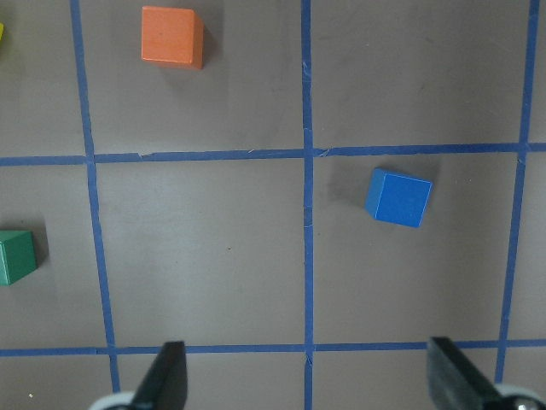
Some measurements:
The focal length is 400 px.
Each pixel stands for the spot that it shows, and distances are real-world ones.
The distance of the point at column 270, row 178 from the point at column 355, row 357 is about 0.246 m.
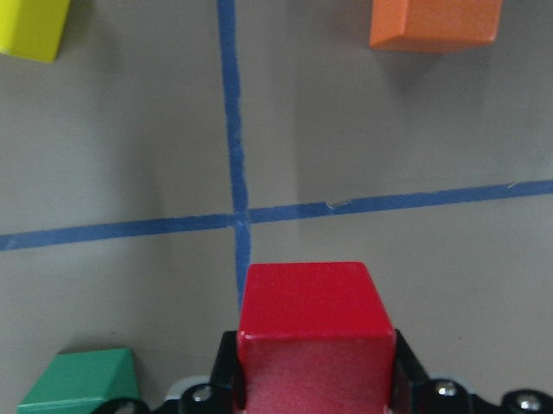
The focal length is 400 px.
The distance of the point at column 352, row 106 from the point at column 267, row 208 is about 0.081 m.
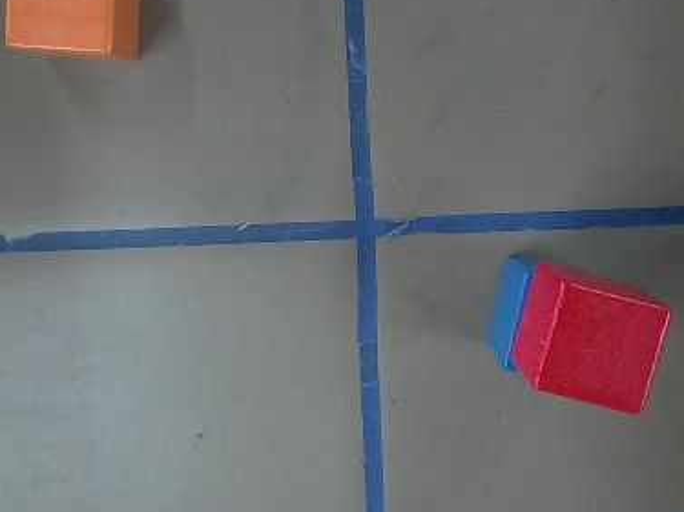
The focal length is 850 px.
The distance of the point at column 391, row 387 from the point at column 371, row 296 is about 0.051 m.
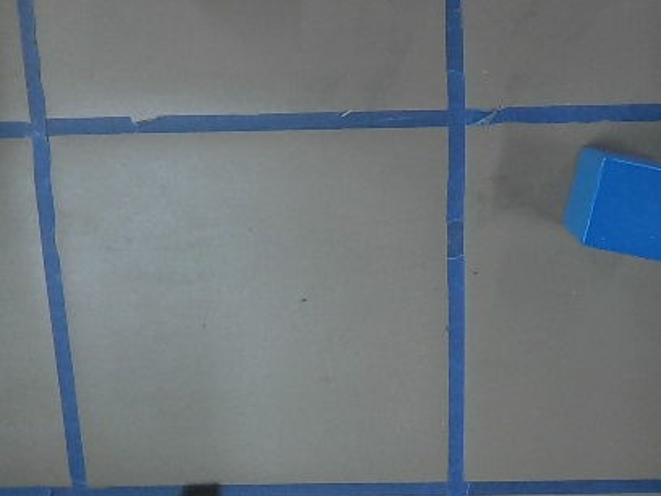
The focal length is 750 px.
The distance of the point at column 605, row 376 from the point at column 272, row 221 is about 0.226 m.
